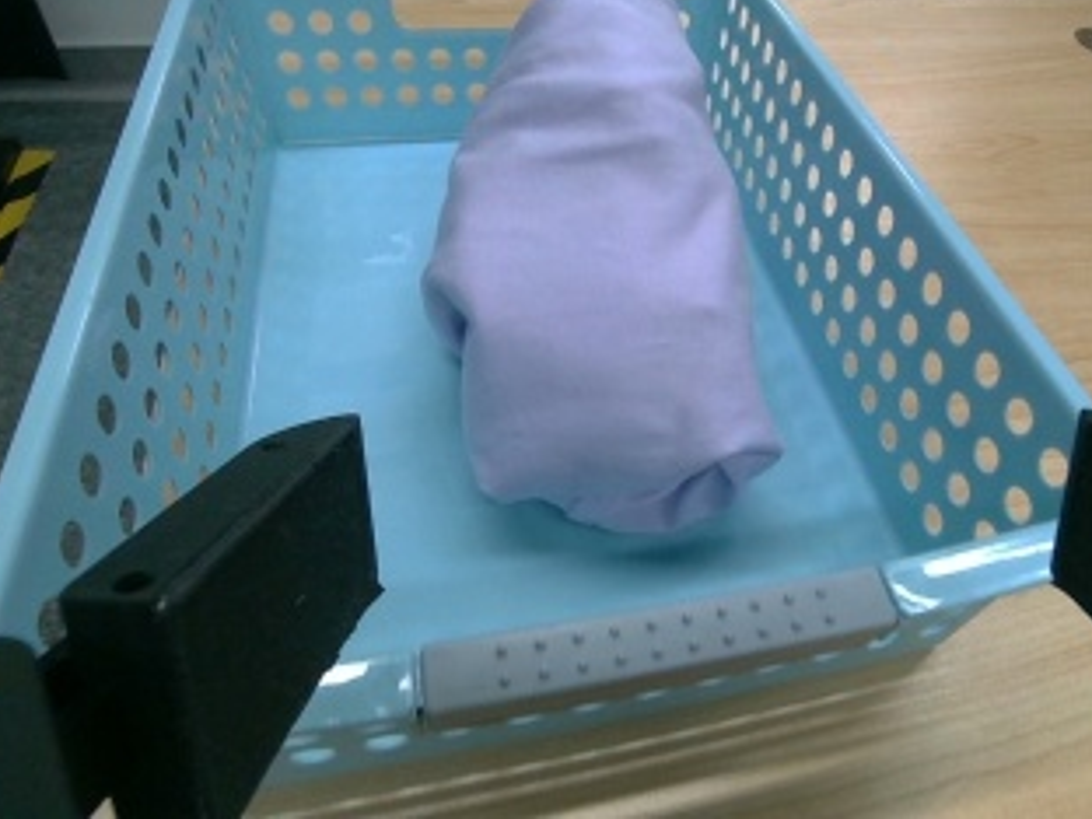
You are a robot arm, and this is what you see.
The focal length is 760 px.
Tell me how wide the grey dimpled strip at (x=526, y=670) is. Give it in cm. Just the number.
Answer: 1.2
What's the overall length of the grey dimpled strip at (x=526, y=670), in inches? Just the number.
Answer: 3.1
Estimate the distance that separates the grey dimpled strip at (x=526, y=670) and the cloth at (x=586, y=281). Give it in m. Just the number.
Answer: 0.104
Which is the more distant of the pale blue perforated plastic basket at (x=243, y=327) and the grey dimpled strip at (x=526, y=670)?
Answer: pale blue perforated plastic basket
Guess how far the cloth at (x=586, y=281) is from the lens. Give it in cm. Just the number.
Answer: 19.2
